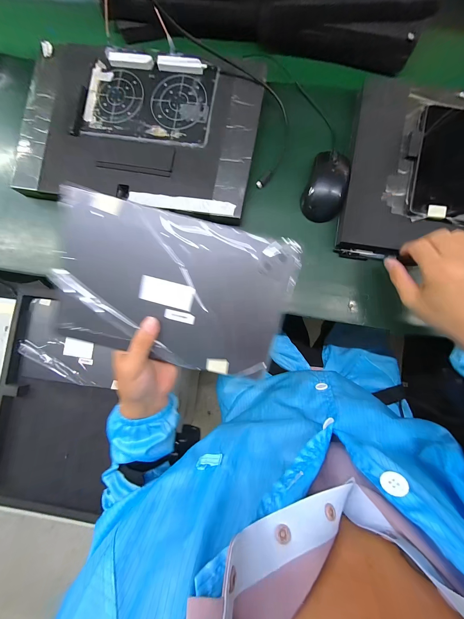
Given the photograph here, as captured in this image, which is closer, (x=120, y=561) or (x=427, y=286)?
(x=120, y=561)

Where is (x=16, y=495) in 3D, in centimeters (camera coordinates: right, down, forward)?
(-42.1, 36.3, 45.0)

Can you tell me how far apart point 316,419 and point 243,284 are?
21.7 cm

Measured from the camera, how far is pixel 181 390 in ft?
2.577

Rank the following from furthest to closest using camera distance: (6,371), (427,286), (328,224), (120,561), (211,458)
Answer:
(6,371) > (328,224) > (427,286) > (211,458) > (120,561)

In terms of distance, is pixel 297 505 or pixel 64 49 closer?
pixel 297 505

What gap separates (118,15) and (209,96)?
227mm

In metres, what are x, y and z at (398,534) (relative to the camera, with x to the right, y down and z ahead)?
(0.131, 0.176, 0.181)

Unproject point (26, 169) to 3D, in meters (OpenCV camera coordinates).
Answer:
(-0.331, -0.225, 0.371)

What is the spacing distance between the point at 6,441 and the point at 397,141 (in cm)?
88.4

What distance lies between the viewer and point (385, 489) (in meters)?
0.197

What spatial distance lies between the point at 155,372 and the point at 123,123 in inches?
15.42

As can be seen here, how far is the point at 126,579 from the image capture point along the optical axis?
0.172 metres

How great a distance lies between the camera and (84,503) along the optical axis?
44.9 centimetres

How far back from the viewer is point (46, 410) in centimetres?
47.1

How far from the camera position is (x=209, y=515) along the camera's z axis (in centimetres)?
19.6

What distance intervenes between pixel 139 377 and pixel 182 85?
0.444 m

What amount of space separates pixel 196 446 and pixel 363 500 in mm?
177

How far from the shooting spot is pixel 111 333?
27.0 cm

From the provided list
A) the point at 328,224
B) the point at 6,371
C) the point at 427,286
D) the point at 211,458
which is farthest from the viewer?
the point at 6,371

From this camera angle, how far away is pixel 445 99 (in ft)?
1.182

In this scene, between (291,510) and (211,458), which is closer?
(291,510)

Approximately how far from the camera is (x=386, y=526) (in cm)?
18.7
